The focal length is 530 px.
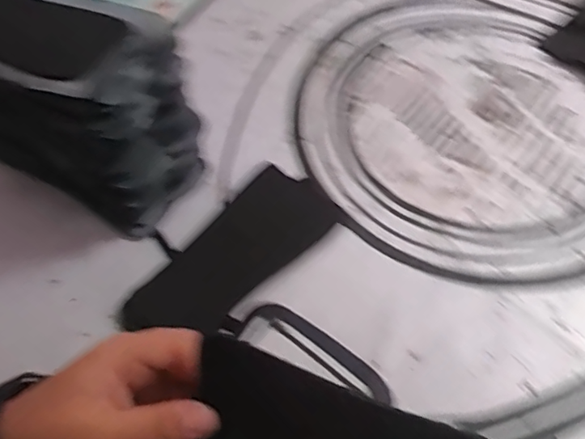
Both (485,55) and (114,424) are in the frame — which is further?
(485,55)

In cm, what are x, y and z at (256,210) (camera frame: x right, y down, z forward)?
(-3.2, -0.9, 48.3)

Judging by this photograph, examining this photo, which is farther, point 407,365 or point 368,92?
point 368,92

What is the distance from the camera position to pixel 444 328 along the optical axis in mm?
421

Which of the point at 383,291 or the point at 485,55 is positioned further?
the point at 485,55

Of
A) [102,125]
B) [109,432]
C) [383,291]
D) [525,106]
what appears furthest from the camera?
[525,106]

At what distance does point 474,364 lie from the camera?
1.332 ft

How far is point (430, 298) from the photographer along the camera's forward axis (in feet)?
1.422

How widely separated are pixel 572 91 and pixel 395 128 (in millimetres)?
190

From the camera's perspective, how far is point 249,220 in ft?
1.570

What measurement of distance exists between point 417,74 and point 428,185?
152 mm

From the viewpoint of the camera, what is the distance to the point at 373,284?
0.441m

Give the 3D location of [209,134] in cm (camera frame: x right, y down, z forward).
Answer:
(-8.2, -8.4, 52.2)

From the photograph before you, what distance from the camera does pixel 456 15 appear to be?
62.4 centimetres

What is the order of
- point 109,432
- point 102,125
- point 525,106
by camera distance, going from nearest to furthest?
1. point 109,432
2. point 102,125
3. point 525,106

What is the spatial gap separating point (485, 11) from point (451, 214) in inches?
11.99

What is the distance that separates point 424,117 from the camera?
53.7cm

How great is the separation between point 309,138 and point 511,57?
24.9 centimetres

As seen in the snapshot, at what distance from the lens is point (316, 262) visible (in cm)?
45.6

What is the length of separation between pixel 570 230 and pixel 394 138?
17.5 centimetres

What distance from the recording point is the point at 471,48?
591 mm

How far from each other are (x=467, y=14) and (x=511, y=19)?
0.051 m

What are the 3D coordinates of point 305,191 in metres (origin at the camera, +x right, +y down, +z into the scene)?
(0.012, -0.026, 0.488)
